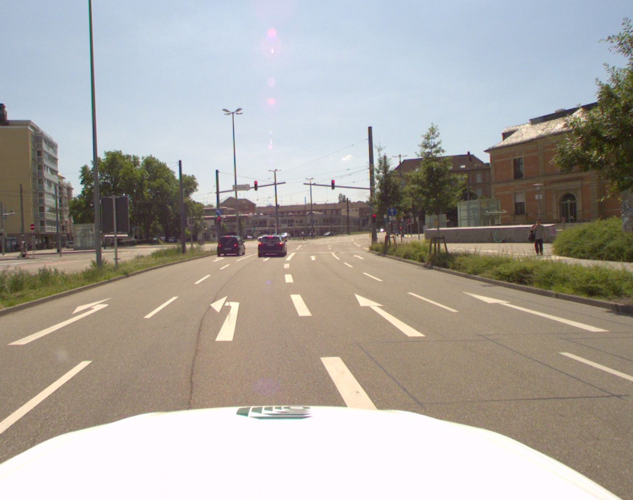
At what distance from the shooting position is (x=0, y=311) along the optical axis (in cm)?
848

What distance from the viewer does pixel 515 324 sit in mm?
7918

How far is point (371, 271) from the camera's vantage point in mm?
18524

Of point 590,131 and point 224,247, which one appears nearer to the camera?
point 590,131

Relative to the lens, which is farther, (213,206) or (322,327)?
(213,206)

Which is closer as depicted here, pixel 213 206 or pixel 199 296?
pixel 199 296

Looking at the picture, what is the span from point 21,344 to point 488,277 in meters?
12.8

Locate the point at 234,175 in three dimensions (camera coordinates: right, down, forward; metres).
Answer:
(-8.81, -7.73, 46.54)

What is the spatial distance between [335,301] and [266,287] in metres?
3.19

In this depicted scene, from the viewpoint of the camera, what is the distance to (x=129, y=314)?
341 inches

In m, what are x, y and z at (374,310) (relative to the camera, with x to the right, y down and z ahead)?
(1.10, 1.19, 9.24)

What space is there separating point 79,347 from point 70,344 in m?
0.28

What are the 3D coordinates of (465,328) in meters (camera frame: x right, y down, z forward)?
(2.32, 1.24, 7.59)

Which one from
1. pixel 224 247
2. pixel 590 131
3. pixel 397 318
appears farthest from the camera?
pixel 224 247

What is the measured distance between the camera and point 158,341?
655 centimetres

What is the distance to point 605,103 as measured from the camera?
9.42 m

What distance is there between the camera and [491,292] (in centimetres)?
1218

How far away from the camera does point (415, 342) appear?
658 cm

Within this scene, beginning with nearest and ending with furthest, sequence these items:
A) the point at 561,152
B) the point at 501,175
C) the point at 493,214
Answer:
the point at 561,152
the point at 493,214
the point at 501,175

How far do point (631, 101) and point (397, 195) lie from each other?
74.9 ft

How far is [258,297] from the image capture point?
36.5ft

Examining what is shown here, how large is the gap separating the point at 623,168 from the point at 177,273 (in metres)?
14.5

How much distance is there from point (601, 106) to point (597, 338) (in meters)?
4.92
